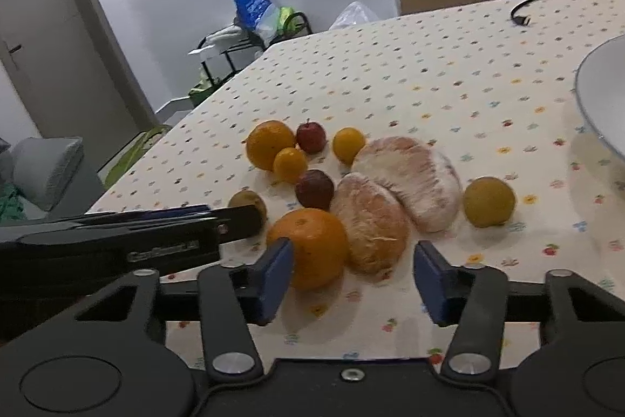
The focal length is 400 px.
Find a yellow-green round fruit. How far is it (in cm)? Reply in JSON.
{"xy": [488, 201], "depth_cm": 19.3}
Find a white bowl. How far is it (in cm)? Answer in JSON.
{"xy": [611, 97], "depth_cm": 21.9}
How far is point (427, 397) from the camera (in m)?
0.050
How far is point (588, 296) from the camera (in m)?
0.074
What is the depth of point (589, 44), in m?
0.327
